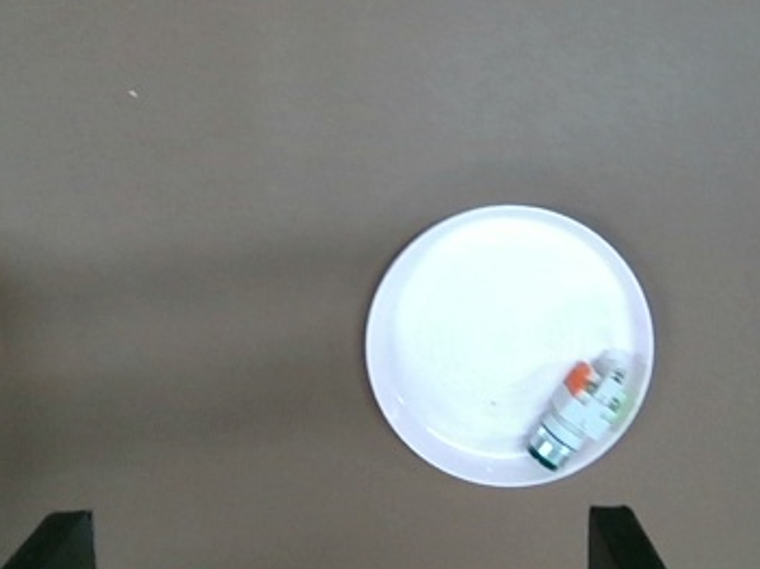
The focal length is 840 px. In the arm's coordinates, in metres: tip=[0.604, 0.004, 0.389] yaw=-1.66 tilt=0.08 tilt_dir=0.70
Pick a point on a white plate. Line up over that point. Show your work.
White plate: pixel (509, 293)
Where the gripper would land: (408, 275)
Gap right in the picture ≈ 0.066 m
Gap up in the picture ≈ -0.013 m
Picture right, in the arm's axes = (cos(yaw), sin(yaw)) = (cos(-1.66), sin(-1.66)) = (-0.089, -0.996)
Picture up, in the arm's axes = (-sin(yaw), cos(yaw)) = (0.996, -0.089)
Move = gap right × picture right + gap up × picture up = 0.066 × (-0.089, -0.996) + (-0.013) × (0.996, -0.089) = (-0.019, -0.065) m
Target = tip + move = (0.604, 0.004) + (-0.019, -0.065) = (0.585, -0.061) m
Length of the move = √((-0.019)² + (-0.065)²) = 0.068 m
Already lined up (within 0.02 m)? 0.068 ≥ 0.02, so no
